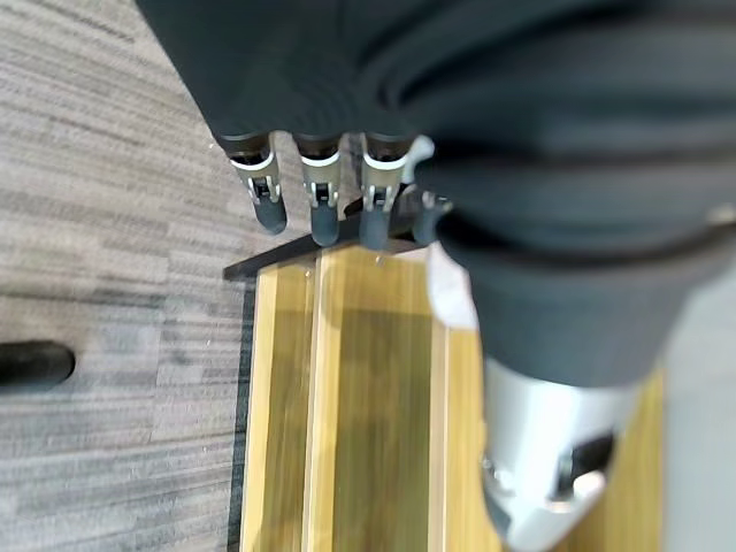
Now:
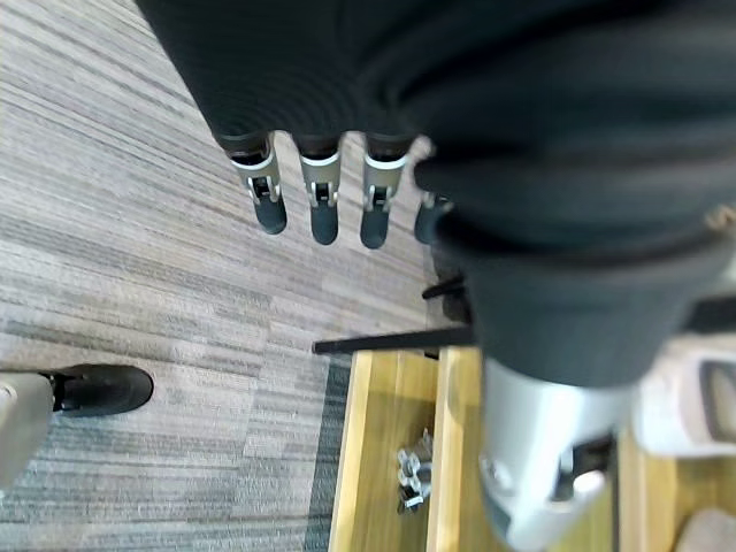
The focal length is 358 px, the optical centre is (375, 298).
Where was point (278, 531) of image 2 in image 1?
[205, 448]
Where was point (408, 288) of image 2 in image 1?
hidden
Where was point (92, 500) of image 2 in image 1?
out of view
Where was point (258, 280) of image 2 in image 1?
[147, 207]
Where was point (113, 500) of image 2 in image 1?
[19, 437]
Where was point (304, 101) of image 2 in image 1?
on the gripper
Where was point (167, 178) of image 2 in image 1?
[18, 95]
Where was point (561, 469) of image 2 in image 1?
on the gripper
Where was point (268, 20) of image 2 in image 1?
on the gripper
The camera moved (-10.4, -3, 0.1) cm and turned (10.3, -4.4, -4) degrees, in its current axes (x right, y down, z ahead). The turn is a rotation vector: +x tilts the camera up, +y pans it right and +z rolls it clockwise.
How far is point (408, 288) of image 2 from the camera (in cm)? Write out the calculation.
In image 1: hidden, so can't triangulate
Estimated depth ≈ 79.7 cm
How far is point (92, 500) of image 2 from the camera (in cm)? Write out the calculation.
In image 1: out of view, so can't triangulate
Estimated depth ≈ 44.5 cm
